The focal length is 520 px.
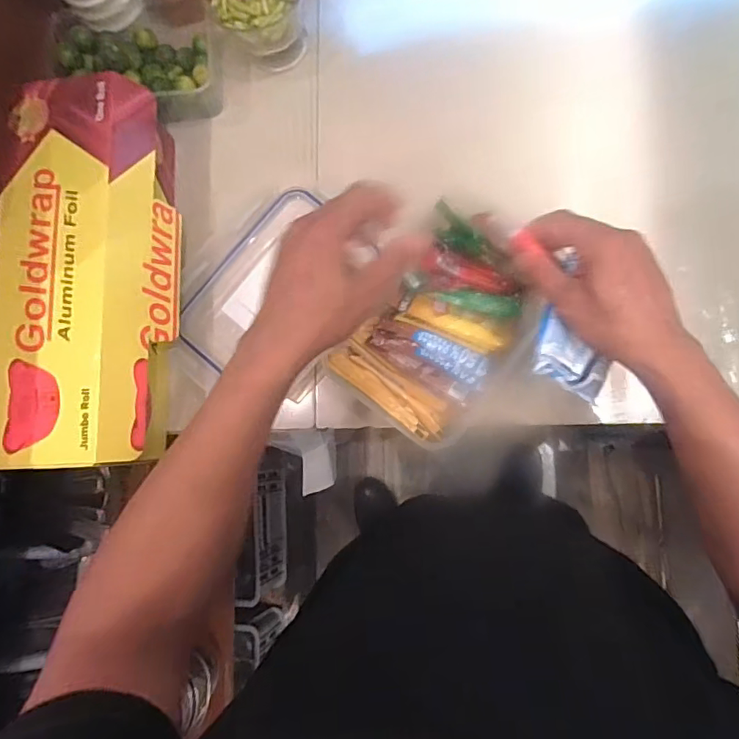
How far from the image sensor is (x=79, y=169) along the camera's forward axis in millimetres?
472

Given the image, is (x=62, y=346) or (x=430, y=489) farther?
(x=430, y=489)

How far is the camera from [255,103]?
22.92 inches

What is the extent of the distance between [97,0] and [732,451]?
0.71 metres

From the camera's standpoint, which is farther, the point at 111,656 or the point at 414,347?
the point at 414,347

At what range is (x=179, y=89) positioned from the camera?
0.55 meters

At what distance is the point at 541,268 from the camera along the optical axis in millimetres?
359

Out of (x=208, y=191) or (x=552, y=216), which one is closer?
(x=552, y=216)

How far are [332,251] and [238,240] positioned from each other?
0.860 ft

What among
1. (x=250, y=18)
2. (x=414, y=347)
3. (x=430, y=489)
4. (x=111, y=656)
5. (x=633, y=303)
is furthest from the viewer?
(x=430, y=489)

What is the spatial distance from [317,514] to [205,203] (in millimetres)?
867

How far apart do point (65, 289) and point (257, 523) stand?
2.426 feet

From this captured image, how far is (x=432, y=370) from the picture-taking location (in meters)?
0.45

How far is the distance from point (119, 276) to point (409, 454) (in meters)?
0.92

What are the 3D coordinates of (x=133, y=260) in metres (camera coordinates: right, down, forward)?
(-0.210, -0.098, 0.476)

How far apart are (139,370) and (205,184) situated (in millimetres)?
228

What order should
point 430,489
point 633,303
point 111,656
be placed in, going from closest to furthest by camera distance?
1. point 111,656
2. point 633,303
3. point 430,489

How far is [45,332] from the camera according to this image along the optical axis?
18.12 inches

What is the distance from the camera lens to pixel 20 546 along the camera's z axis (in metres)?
0.62

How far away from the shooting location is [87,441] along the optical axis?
17.34 inches

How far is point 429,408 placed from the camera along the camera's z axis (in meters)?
0.44

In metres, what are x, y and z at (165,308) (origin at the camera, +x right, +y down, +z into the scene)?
(-0.188, -0.057, 0.494)

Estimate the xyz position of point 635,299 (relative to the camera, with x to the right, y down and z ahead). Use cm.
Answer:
(16.9, -4.4, 31.9)
